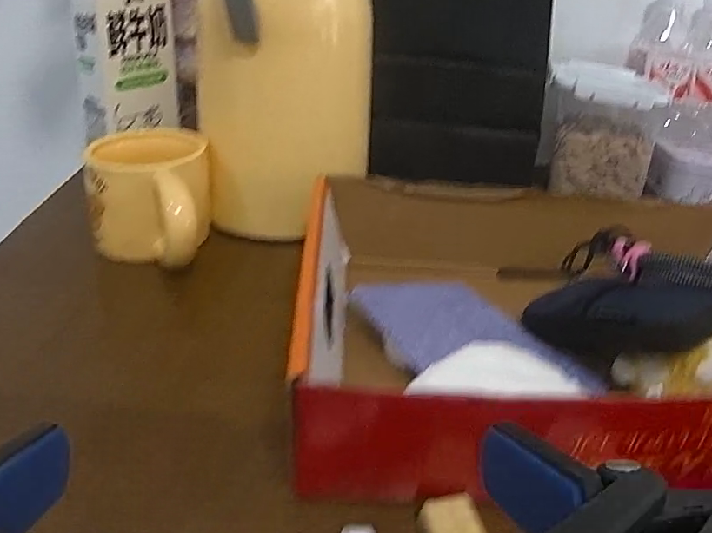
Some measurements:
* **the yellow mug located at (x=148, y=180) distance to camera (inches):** 17.7
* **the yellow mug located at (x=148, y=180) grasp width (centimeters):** 9.2
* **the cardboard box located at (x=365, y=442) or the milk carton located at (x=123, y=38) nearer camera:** cardboard box
